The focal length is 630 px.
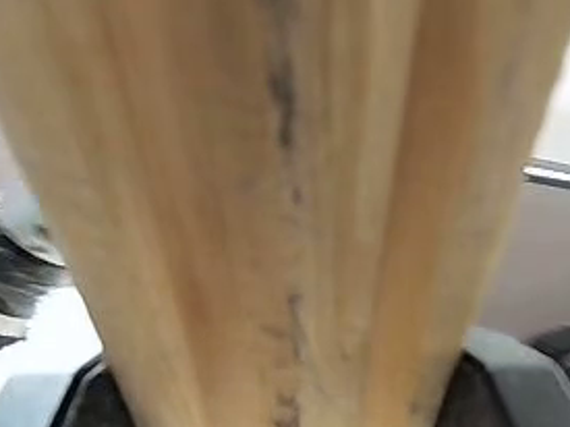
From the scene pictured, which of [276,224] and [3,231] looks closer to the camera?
[276,224]

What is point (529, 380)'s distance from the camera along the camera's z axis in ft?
0.233

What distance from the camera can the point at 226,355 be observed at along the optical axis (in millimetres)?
70

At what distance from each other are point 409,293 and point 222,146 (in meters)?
0.024

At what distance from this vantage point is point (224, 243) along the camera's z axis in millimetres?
61

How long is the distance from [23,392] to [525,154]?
0.199ft

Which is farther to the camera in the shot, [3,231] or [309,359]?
[3,231]

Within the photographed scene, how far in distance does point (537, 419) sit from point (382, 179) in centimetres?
3.3

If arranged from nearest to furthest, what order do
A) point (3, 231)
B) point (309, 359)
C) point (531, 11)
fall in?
1. point (531, 11)
2. point (309, 359)
3. point (3, 231)

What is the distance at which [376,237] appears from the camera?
0.060m

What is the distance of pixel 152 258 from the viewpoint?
0.205 ft

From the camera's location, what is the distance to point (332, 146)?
0.054 meters

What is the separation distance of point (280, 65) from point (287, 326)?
0.029 m

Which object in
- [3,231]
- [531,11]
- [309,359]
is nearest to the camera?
[531,11]

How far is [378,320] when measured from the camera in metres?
0.066

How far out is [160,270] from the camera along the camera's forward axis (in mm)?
63

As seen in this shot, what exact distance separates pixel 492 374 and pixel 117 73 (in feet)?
0.170

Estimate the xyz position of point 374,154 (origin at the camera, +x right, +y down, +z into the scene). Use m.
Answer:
(0.008, -0.005, 0.055)

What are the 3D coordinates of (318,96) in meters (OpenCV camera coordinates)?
(0.003, -0.009, 0.051)

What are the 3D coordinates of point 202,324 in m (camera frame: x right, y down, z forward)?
(-0.009, 0.012, 0.067)

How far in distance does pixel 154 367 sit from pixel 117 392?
0.038 ft

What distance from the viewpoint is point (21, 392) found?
0.073m
